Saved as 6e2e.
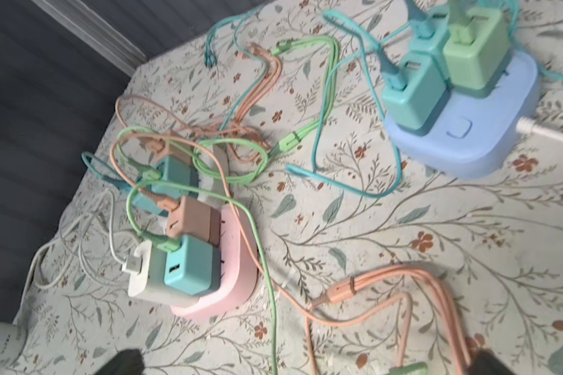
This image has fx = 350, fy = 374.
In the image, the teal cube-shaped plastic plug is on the right.
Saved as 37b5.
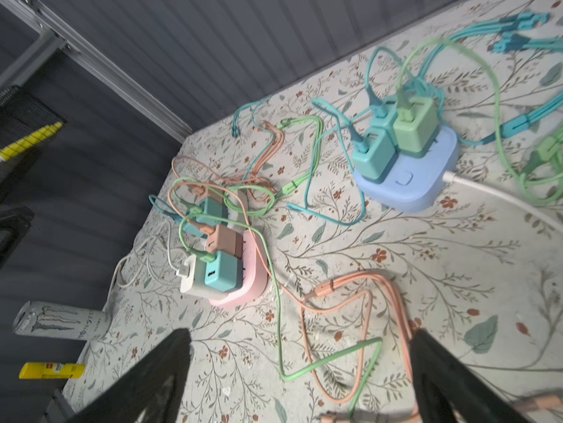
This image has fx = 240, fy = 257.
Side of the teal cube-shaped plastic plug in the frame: right.
